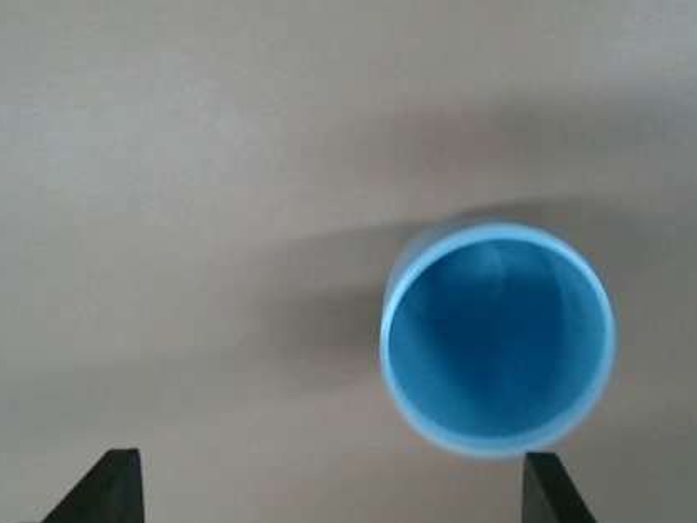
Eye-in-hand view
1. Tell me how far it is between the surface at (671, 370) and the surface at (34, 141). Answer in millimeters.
About 321 mm, straight-line.
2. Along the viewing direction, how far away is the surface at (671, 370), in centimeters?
The surface at (671, 370) sits about 31.4 cm away.
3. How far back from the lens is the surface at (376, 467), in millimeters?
I'd estimate 325 mm.
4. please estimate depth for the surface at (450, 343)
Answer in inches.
Somewhere near 11.9 in.
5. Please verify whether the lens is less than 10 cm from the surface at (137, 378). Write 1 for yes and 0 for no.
0
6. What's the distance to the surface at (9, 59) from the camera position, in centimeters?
The surface at (9, 59) sits about 29.0 cm away.
